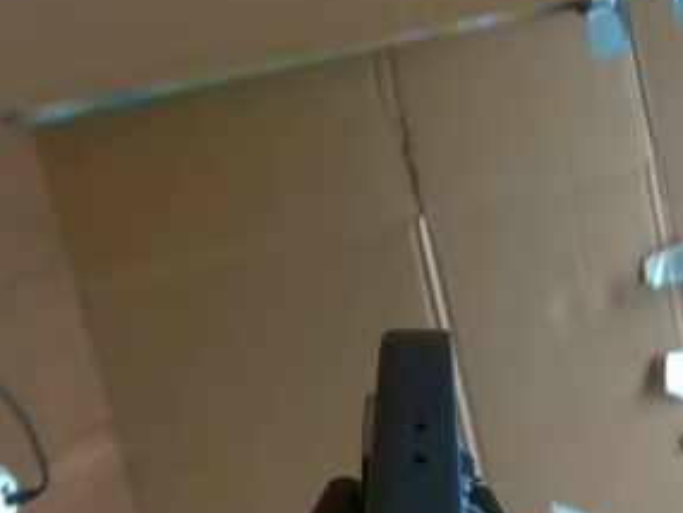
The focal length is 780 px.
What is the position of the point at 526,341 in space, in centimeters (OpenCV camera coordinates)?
(23.4, 10.7, 96.8)

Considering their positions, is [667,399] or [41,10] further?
[667,399]

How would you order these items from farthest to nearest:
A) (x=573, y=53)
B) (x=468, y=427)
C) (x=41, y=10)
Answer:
(x=468, y=427) → (x=573, y=53) → (x=41, y=10)

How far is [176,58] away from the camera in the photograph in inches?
31.24

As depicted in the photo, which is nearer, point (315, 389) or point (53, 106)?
point (53, 106)

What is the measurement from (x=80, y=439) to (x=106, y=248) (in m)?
0.229

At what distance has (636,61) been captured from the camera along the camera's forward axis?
91.4 cm

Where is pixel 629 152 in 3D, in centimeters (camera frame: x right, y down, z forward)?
(35.6, -12.9, 93.0)

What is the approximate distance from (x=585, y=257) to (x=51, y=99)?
2.104 ft

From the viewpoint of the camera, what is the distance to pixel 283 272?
0.977 m

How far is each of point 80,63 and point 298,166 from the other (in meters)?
0.307

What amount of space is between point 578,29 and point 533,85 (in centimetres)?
8.6

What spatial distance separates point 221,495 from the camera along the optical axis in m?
1.017

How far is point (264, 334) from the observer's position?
0.988m

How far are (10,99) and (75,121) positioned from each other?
0.502 ft

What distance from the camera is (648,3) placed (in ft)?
2.962

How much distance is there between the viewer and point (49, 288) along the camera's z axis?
3.046 feet

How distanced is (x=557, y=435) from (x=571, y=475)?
0.192 ft

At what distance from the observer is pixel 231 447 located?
3.310ft

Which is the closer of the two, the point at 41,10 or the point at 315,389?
the point at 41,10

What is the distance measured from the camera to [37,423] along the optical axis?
2.722 feet

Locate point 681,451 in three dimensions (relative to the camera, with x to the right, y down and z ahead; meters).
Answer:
(0.442, 0.254, 0.973)

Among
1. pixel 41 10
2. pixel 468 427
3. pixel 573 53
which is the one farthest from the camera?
pixel 468 427
